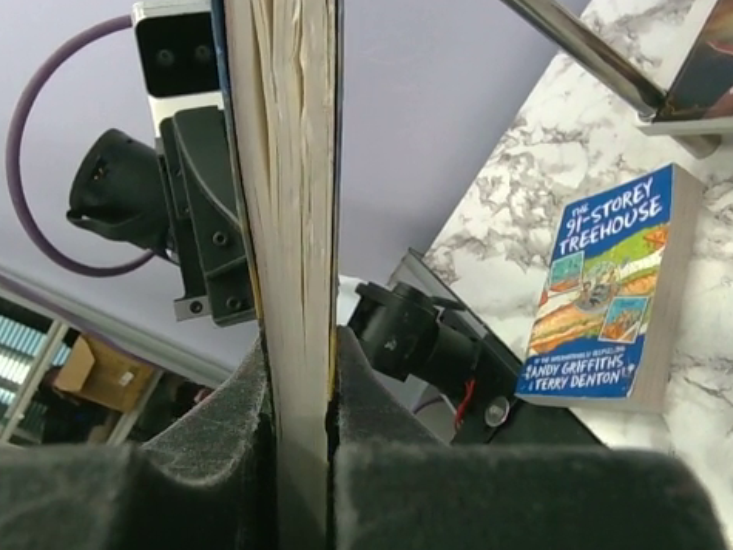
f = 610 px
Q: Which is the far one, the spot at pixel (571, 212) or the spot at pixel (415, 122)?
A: the spot at pixel (415, 122)
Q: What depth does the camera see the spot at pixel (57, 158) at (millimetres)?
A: 754 millimetres
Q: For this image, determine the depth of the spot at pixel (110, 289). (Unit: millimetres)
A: 818 millimetres
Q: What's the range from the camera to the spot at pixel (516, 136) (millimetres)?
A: 803 millimetres
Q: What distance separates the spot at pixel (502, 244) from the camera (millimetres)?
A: 716 millimetres
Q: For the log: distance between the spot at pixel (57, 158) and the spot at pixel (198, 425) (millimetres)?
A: 785 millimetres
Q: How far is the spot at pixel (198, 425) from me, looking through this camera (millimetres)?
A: 85 millimetres
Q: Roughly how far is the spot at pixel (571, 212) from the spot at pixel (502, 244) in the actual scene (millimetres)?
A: 132 millimetres
